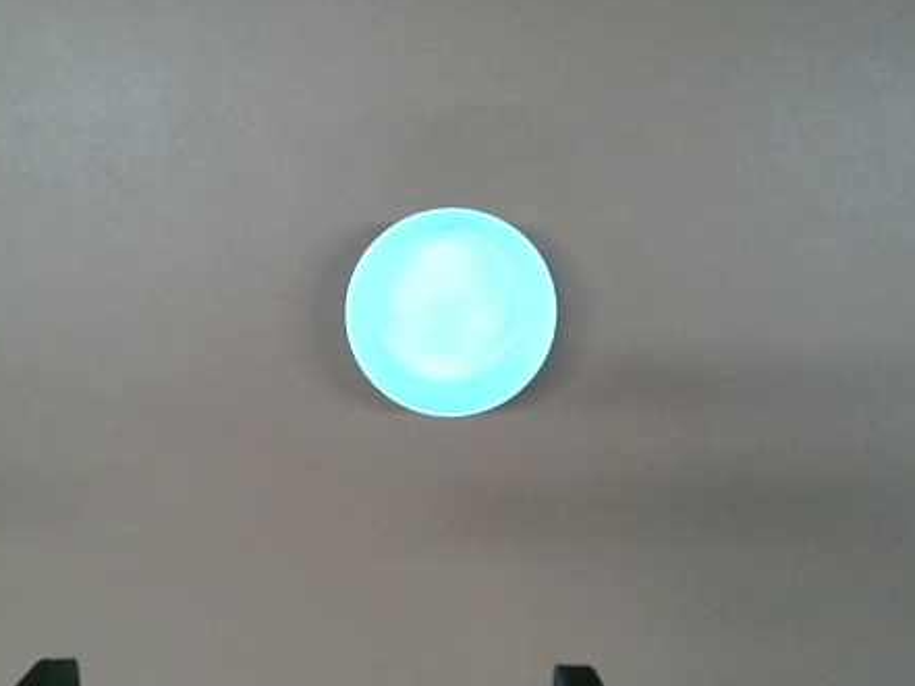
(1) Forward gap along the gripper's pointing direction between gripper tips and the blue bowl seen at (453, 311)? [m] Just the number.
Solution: 0.340
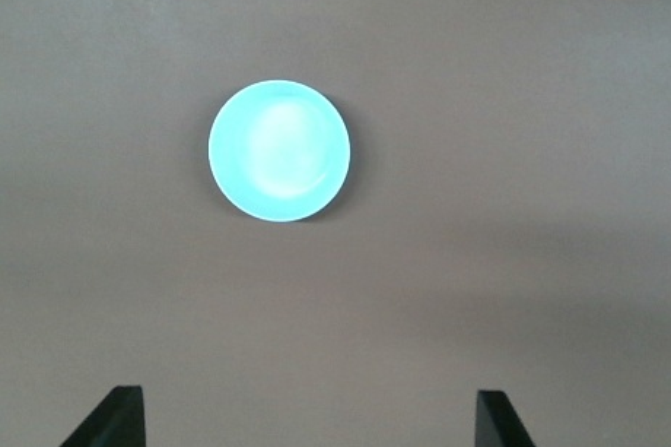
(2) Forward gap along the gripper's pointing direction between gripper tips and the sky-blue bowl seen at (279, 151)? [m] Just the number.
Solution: 0.360
